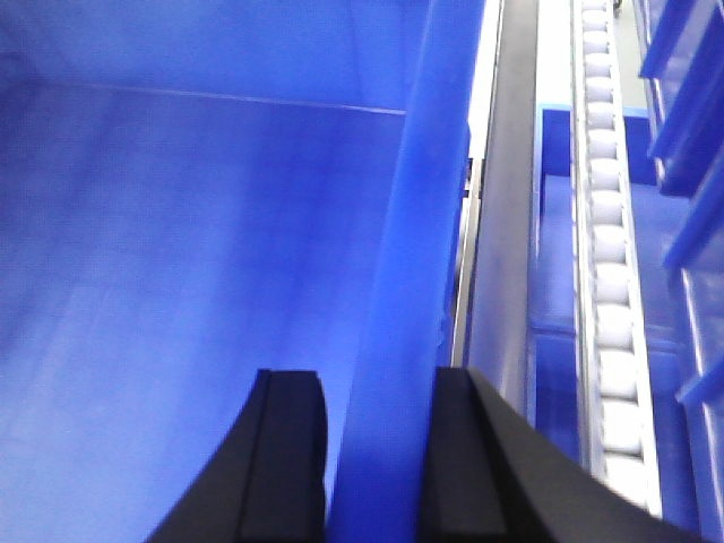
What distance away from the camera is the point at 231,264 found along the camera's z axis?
29.1cm

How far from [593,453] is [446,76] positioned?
0.277 meters

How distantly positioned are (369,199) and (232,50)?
12.0 cm

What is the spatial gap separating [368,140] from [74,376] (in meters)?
0.203

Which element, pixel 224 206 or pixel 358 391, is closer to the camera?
pixel 358 391

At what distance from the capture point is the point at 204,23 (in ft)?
1.030

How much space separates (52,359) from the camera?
0.947ft

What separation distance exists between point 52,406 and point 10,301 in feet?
0.219

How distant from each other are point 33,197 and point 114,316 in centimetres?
11.3

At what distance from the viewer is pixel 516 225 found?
1.257ft

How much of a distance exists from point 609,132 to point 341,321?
34.0cm

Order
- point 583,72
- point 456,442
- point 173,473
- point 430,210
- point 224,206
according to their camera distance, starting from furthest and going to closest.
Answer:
1. point 583,72
2. point 224,206
3. point 173,473
4. point 430,210
5. point 456,442

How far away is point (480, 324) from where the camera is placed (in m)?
0.343

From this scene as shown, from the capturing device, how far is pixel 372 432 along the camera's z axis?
0.308ft

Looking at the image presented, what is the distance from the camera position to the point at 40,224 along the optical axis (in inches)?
13.05

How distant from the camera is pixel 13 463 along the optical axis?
0.270 m

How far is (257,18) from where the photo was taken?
12.06 inches

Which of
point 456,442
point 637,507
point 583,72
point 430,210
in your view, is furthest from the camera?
point 583,72

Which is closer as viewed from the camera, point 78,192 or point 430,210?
point 430,210

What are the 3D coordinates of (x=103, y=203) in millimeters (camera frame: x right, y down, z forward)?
(-152, -30, 331)

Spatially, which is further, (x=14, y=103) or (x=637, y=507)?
(x=14, y=103)

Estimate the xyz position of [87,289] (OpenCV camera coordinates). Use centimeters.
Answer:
(-14.7, 1.9, 30.2)

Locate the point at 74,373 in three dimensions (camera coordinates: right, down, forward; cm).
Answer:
(-14.2, 6.0, 27.8)
